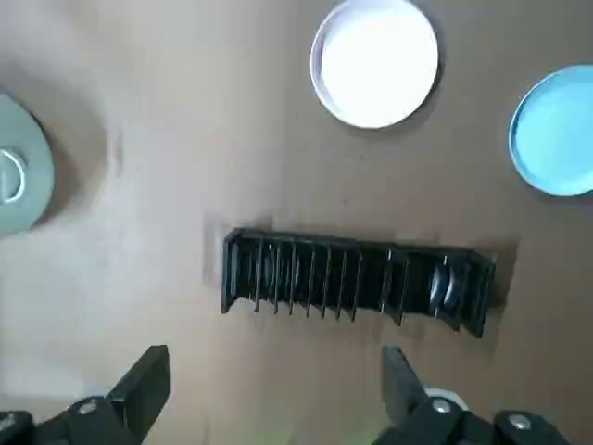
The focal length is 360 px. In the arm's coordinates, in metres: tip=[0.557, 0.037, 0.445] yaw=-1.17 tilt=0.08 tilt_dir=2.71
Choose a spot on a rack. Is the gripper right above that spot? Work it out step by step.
Rack: at (357, 279)
Going straight down, the gripper lands at: (309, 212)
Offset right in the picture ≈ 0.076 m
Offset up in the picture ≈ -0.100 m
Picture right, in the arm's axes = (cos(yaw), sin(yaw)) = (cos(-1.17), sin(-1.17)) = (0.390, -0.921)
Picture up, in the arm's axes = (-sin(yaw), cos(yaw)) = (0.921, 0.390)
Move = offset right · picture right + offset up · picture up = 0.076 · (0.390, -0.921) + (-0.100) · (0.921, 0.390) = (-0.062, -0.109) m
New position = tip + move = (0.557, 0.037) + (-0.062, -0.109) = (0.495, -0.072) m
Length of the move = √((-0.062)² + (-0.109)²) = 0.125 m
Lined up (within 0.02 m)? 0.125 ≥ 0.02, so no
